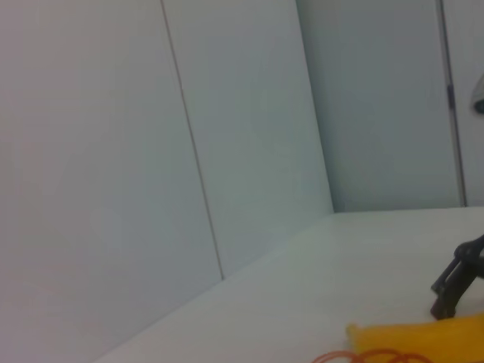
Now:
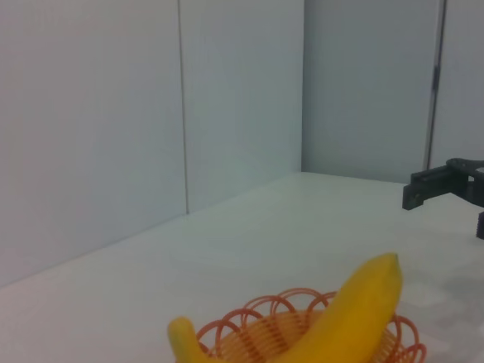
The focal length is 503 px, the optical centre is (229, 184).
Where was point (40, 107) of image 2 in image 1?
[58, 206]
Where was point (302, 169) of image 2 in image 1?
[334, 210]
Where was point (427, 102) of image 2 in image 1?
[447, 121]
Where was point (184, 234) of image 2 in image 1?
[222, 302]
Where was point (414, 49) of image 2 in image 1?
[421, 72]
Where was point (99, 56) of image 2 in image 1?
[108, 145]
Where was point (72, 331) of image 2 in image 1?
out of view
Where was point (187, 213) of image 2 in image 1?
[222, 279]
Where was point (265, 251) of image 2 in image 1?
[304, 308]
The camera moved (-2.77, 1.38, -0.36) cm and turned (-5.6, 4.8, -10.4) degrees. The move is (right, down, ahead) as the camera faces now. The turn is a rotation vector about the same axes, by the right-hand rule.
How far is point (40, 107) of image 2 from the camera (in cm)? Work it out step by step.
In image 1: (58, 206)
Lens distortion: small
Without the rotation = (58, 206) rotated by (5.6, -4.8, 10.4) degrees = (12, 121)
Disparity in x = 12 - 40 = -28 px
Pixels from centre = 12 - 229 = -217 px
Depth = (focal length * move right - pixels from centre * move ahead) / disparity = (503 * (-2.77) - (-217) * (-0.36)) / (-28) = (-1393.31 - 78.12) / (-28) = -1471.43 / (-28) = 52.6 cm
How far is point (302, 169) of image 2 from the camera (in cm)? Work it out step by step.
In image 1: (334, 210)
Lens distortion: small
Without the rotation = (334, 210) rotated by (5.6, -4.8, 10.4) degrees = (289, 175)
Disparity in x = 289 - 302 = -13 px
Pixels from centre = 289 - 229 = 60 px
Depth = (focal length * move right - pixels from centre * move ahead) / disparity = (503 * (-2.77) - 60 * (-0.36)) / (-13) = (-1393.31 - (-21.6)) / (-13) = -1371.71 / (-13) = 105.5 cm
